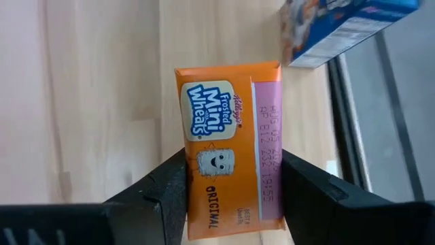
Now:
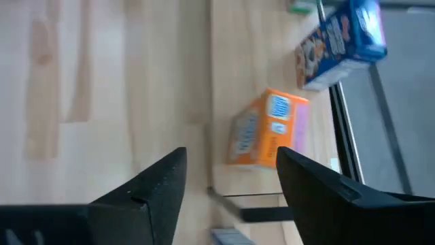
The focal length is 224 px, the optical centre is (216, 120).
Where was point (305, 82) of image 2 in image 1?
[292, 56]
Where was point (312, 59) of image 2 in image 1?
[301, 22]
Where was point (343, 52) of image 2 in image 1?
[345, 3]
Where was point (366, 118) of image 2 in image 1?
[371, 94]
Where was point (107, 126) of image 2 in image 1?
[20, 127]
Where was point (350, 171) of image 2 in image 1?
[353, 175]
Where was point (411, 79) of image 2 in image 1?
[422, 50]
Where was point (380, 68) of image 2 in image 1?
[387, 36]
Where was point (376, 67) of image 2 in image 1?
[383, 35]
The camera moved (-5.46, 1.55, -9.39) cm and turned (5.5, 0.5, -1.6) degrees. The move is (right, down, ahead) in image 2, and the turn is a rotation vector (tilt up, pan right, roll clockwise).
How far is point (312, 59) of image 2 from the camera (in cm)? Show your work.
Same point in image 1: (301, 22)
Lens distortion: small
Corrected for the turn = (301, 22) rotated by (-5.5, -0.5, 1.6) degrees = (298, 49)
Shift in x = 298 - 312 = -14 px
Pixels from centre = 298 - 216 = 82 px
Depth = (focal length · move right - pixels from centre · move ahead) / shift = (224 · (-5.46) - 82 · (-9.39)) / (-14) = (-1223.04 - (-769.98)) / (-14) = -453.06 / (-14) = 32.4 cm
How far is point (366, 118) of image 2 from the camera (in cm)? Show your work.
Same point in image 1: (371, 94)
Lens distortion: small
Corrected for the turn = (371, 94) rotated by (-5.5, -0.5, 1.6) degrees = (368, 120)
Shift in x = 368 - 366 = 2 px, too small to triangulate
Estimated depth ≈ 142.7 cm
